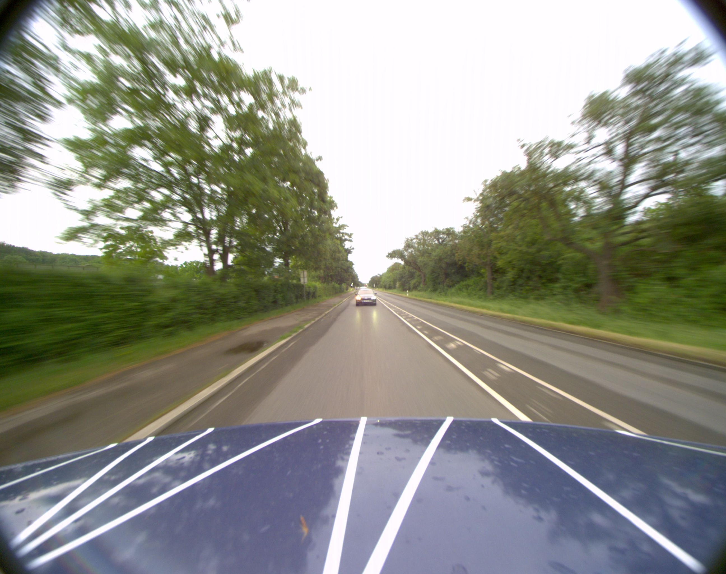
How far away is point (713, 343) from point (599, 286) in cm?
646

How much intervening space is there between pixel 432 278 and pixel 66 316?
36.7 metres

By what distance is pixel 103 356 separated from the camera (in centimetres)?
591

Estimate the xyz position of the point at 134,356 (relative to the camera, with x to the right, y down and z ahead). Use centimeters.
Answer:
(-533, 155, 590)

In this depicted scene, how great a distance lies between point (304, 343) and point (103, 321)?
15.2 ft

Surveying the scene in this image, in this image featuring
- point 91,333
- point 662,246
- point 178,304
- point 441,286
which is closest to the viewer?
point 91,333

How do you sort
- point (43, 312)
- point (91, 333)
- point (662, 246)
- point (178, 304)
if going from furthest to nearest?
point (662, 246)
point (178, 304)
point (91, 333)
point (43, 312)

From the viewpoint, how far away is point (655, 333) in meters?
8.16

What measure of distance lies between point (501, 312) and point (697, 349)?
8990 millimetres

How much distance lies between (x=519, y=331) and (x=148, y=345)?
39.6 feet

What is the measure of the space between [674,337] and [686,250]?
538 cm

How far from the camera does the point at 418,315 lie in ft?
47.9

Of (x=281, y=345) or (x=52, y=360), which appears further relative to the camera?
(x=281, y=345)

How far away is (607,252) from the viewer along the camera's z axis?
1120 cm

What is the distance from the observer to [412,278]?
184 feet

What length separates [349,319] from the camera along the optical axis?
13.7 m

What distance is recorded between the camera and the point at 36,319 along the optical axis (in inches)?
184

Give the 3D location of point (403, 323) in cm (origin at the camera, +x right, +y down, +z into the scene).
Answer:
(174, 149, 1142)

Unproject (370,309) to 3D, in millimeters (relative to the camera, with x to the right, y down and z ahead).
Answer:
(459, 1431, 18421)

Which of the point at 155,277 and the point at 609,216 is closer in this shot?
the point at 155,277

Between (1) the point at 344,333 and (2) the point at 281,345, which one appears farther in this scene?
(1) the point at 344,333

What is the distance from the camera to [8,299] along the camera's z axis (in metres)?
4.19

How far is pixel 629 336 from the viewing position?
8473mm
